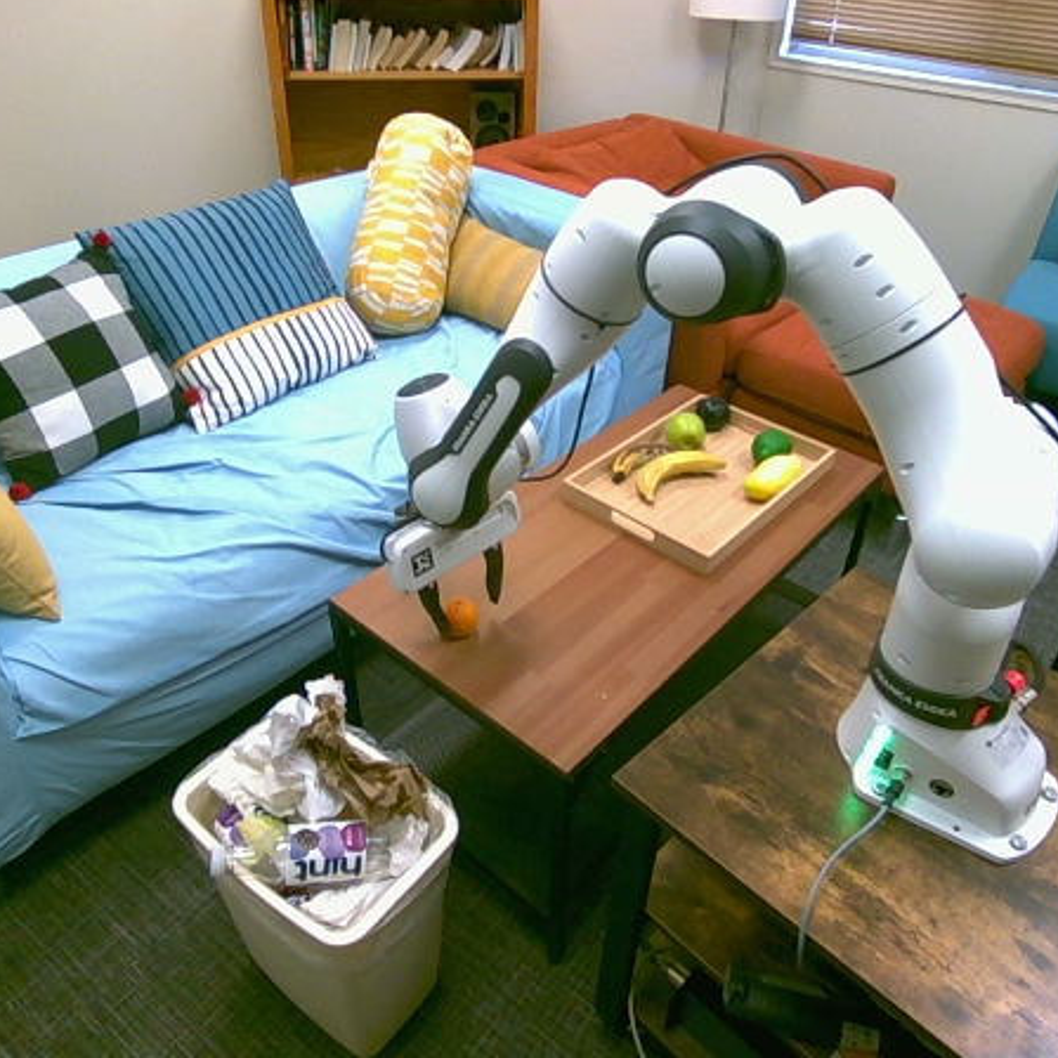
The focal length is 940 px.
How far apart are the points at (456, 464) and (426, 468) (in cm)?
4.0
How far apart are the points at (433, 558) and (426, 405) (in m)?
0.21
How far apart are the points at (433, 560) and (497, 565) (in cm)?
11.8
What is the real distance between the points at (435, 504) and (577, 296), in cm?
27.6
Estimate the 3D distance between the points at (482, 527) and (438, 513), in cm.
20.5
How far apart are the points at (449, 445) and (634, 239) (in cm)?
29.0
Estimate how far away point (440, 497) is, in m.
1.02
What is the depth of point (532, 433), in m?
1.10
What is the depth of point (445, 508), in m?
1.02
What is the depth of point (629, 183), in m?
0.86
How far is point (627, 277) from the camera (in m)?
0.88
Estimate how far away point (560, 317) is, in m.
0.92
